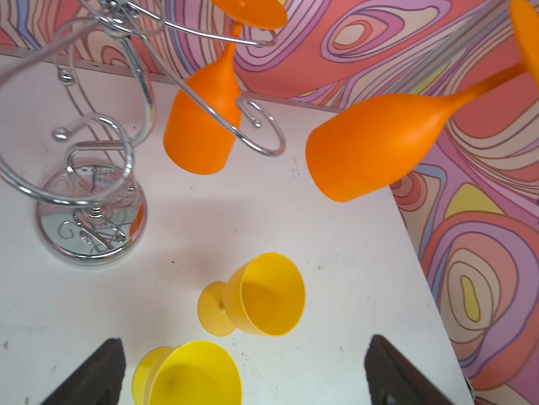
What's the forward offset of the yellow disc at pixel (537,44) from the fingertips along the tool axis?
About 13.1 cm.
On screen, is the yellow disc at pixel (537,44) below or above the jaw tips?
Above.
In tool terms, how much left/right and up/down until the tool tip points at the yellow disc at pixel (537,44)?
Right 18.6 cm and up 8.8 cm.
